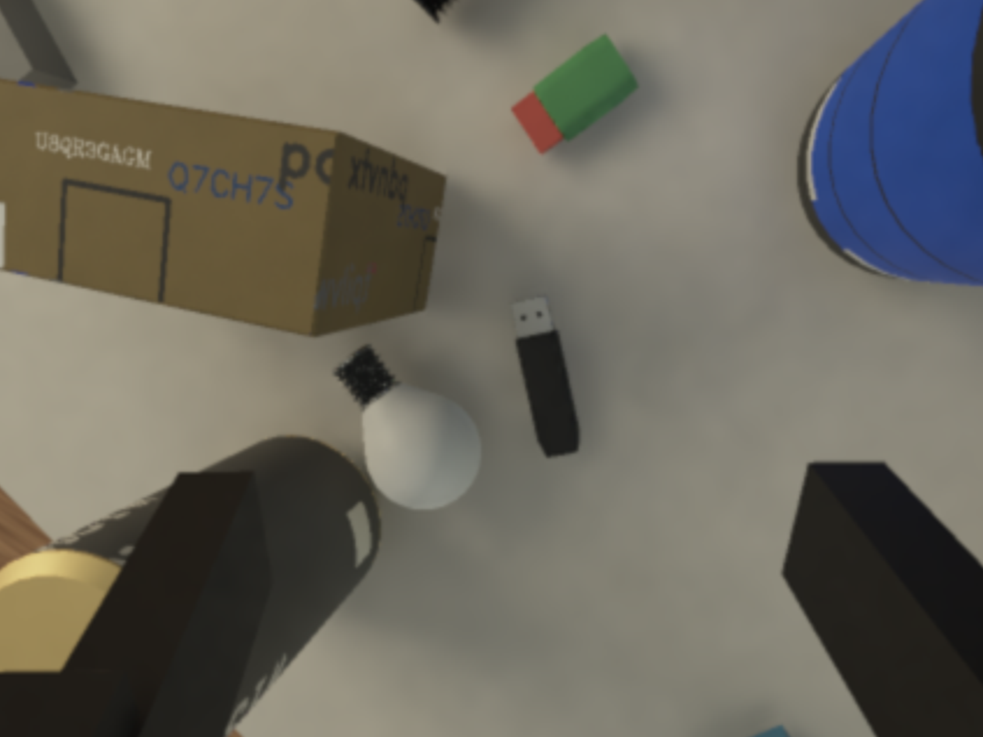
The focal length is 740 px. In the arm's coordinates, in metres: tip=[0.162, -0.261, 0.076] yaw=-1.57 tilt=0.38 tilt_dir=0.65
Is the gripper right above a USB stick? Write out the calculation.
USB stick: pixel (544, 377)
Where the gripper would land: (588, 374)
Error right in the image ≈ -0.014 m
Error up in the image ≈ 0.000 m
Image right, in the arm's axes = (cos(yaw), sin(yaw)) = (cos(-1.57), sin(-1.57)) = (0.001, -1.000)
Image up, in the arm's axes = (-sin(yaw), cos(yaw)) = (1.000, 0.001)
Move = error right × image right + error up × image up = -0.014 × (0.001, -1.000) + 0.000 × (1.000, 0.001) = (0.000, 0.014) m
Target = tip + move = (0.162, -0.261) + (0.000, 0.014) = (0.162, -0.247) m
Length of the move = √(0.000² + 0.014²) = 0.014 m
Lined up (within 0.02 m)? 0.014 < 0.02, so yes
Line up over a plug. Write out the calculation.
Plug: pixel (575, 94)
Where the gripper would land: (588, 374)
Error right in the image ≈ -0.005 m
Error up in the image ≈ 0.087 m
Image right, in the arm's axes = (cos(yaw), sin(yaw)) = (cos(-1.57), sin(-1.57)) = (0.001, -1.000)
Image up, in the arm's axes = (-sin(yaw), cos(yaw)) = (1.000, 0.001)
Move = error right × image right + error up × image up = -0.005 × (0.001, -1.000) + 0.087 × (1.000, 0.001) = (0.087, 0.005) m
Target = tip + move = (0.162, -0.261) + (0.087, 0.005) = (0.249, -0.256) m
Length of the move = √(0.087² + 0.005²) = 0.087 m
Lined up before moving (within 0.02 m)? 0.087 ≥ 0.02, so no
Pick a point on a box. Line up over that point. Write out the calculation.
Box: pixel (175, 205)
Where the gripper would land: (588, 374)
Error right in the image ≈ -0.089 m
Error up in the image ≈ 0.052 m
Image right, in the arm's axes = (cos(yaw), sin(yaw)) = (cos(-1.57), sin(-1.57)) = (0.001, -1.000)
Image up, in the arm's axes = (-sin(yaw), cos(yaw)) = (1.000, 0.001)
Move = error right × image right + error up × image up = -0.089 × (0.001, -1.000) + 0.052 × (1.000, 0.001) = (0.052, 0.089) m
Target = tip + move = (0.162, -0.261) + (0.052, 0.089) = (0.214, -0.172) m
Length of the move = √(0.052² + 0.089²) = 0.103 m
Lined up before moving (within 0.02 m)? 0.103 ≥ 0.02, so no
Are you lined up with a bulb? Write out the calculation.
Bulb: pixel (410, 435)
Where the gripper would land: (588, 374)
Error right in the image ≈ -0.052 m
Error up in the image ≈ -0.015 m
Image right, in the arm's axes = (cos(yaw), sin(yaw)) = (cos(-1.57), sin(-1.57)) = (0.001, -1.000)
Image up, in the arm's axes = (-sin(yaw), cos(yaw)) = (1.000, 0.001)
Move = error right × image right + error up × image up = -0.052 × (0.001, -1.000) + (-0.015) × (1.000, 0.001) = (-0.015, 0.052) m
Target = tip + move = (0.162, -0.261) + (-0.015, 0.052) = (0.147, -0.209) m
Length of the move = √((-0.015)² + 0.052²) = 0.054 m
Lined up (within 0.02 m)? 0.054 ≥ 0.02, so no
